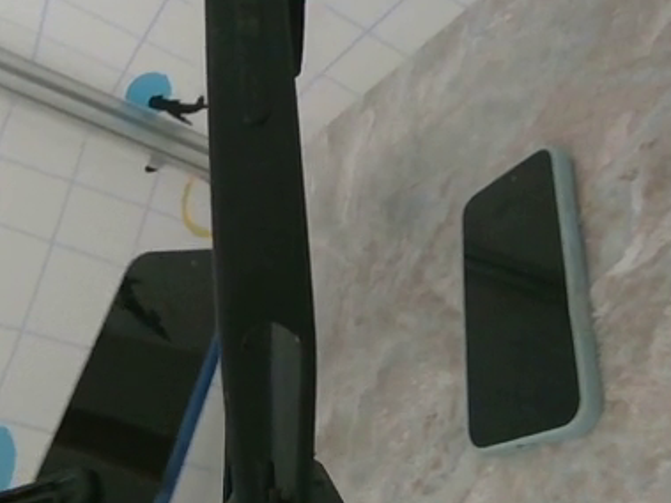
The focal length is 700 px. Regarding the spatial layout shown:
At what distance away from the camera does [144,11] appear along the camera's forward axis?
0.594 metres

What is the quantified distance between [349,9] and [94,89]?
0.303 meters

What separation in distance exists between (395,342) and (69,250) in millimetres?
388

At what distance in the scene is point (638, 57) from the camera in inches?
13.75

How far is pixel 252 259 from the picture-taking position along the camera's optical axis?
2.58 inches

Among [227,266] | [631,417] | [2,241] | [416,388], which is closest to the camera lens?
[227,266]

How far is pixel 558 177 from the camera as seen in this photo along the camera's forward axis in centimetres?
35.2

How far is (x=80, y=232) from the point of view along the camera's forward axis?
690 millimetres

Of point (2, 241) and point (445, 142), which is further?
point (2, 241)

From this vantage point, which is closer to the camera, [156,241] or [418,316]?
[418,316]

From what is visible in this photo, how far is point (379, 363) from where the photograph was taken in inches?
17.87

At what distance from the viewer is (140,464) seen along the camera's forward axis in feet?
0.851

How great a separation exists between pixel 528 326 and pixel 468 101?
19.5 cm

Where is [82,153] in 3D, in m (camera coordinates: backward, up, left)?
(-0.713, 0.104, 0.269)

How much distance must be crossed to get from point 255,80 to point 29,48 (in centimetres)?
68.2

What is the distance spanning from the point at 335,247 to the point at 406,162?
0.098 m

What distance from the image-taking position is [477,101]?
1.515ft

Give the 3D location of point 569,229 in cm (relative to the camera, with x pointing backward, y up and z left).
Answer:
(-33.5, 1.0, -10.9)

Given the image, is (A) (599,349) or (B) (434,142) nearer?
(A) (599,349)

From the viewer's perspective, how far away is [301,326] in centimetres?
6.4

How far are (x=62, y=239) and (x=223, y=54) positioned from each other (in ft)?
2.159

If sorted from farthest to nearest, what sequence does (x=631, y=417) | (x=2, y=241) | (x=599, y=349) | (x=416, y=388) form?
(x=2, y=241) > (x=416, y=388) > (x=599, y=349) > (x=631, y=417)

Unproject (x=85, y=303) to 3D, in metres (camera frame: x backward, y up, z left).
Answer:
(-0.672, -0.052, 0.249)
